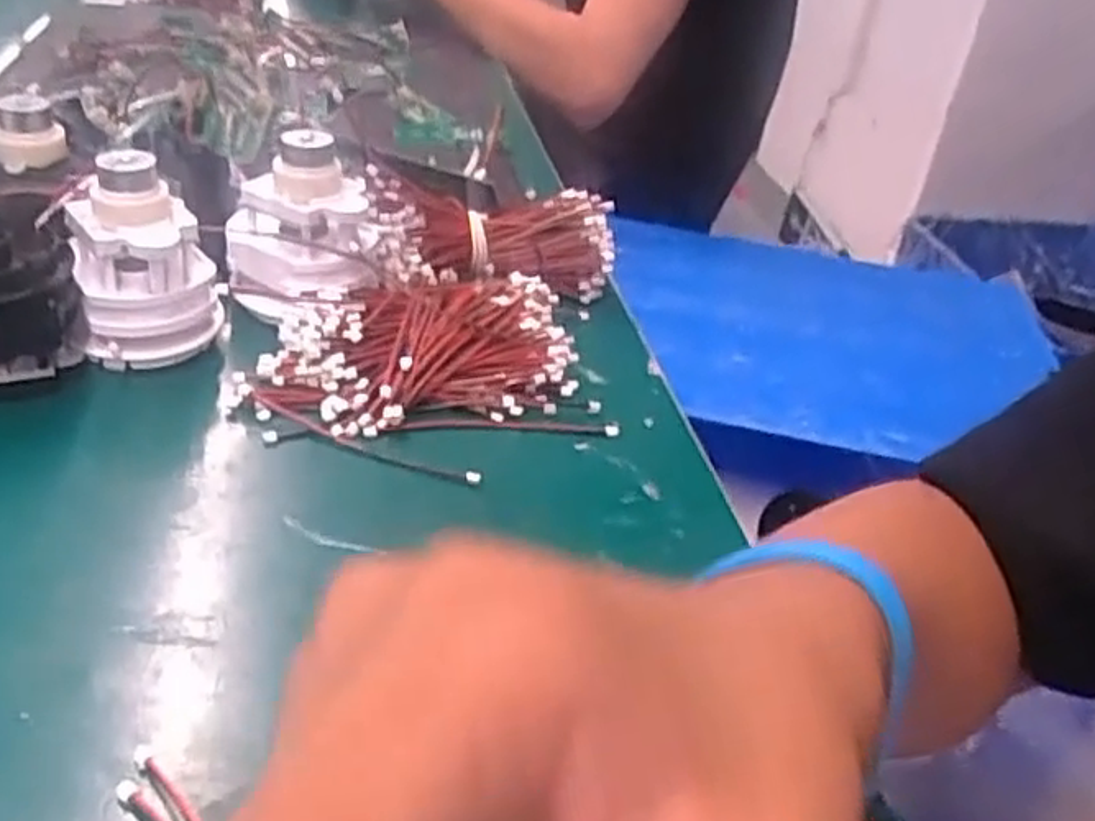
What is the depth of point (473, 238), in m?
0.508
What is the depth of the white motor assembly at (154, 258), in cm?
43.5
